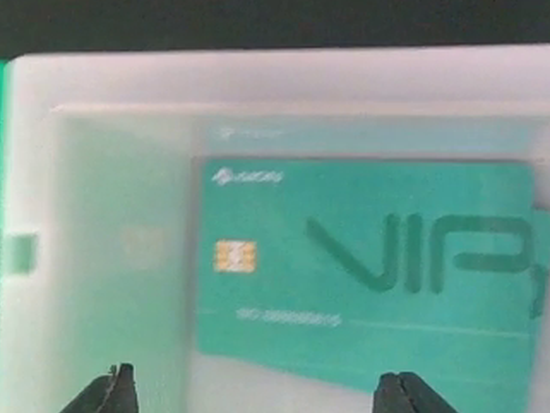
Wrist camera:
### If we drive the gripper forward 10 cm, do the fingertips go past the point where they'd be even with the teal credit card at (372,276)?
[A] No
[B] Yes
B

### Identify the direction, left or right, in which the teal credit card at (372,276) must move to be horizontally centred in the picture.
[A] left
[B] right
A

